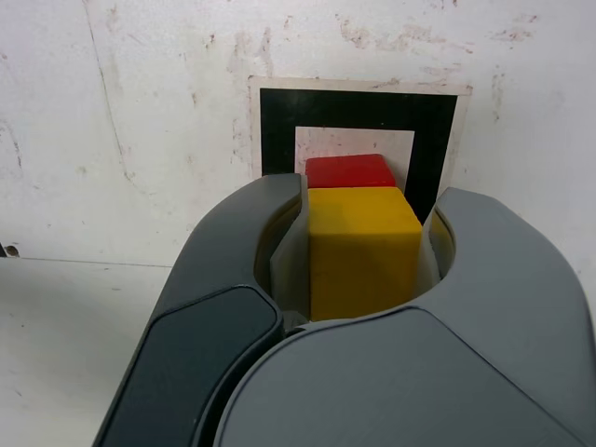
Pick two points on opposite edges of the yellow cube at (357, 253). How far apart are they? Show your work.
True size ≈ 3.3 cm
Endpoints: (310, 254), (417, 252)
Size in pixels = sqrt((417 - 310)^2 + (254 - 252)^2) = 107 px
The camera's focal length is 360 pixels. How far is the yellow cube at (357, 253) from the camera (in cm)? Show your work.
Distance from the camera = focal length * true size / size in pixels = 360 * 3.3 / 107 = 11.1 cm
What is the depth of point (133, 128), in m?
0.189
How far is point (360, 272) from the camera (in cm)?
11.6
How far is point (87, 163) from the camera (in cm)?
20.0
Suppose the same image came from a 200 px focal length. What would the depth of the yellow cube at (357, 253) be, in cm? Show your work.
Distance from the camera = focal length * true size / size in pixels = 200 * 3.3 / 107 = 6.2 cm
